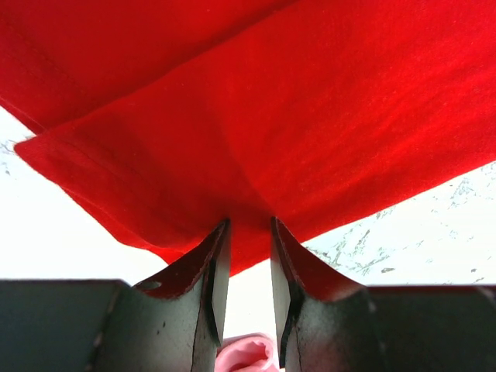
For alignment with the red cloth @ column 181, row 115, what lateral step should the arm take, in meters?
left: 0.023m
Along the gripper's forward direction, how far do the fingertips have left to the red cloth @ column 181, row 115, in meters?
about 0.007m
